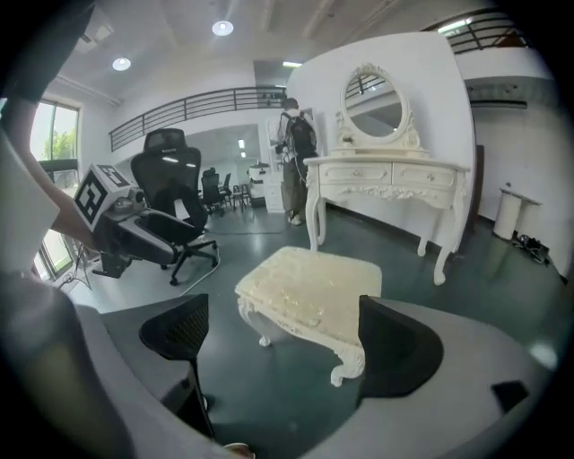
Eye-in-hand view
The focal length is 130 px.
[request] Quick one: depth of the spot at pixel (252, 186), in m? Answer in a sentence.
[reply] The image puts the spot at pixel (252, 186) at a depth of 3.25 m.
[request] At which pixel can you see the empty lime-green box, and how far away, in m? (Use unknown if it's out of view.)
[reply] unknown
[request] which one is more distant the dressing table or the spot at pixel (272, 247)
Answer in a sentence. (Use unknown if it's out of view.)
[reply] Comparing how far the dressing table and the spot at pixel (272, 247) are from the camera, the farther is the spot at pixel (272, 247).
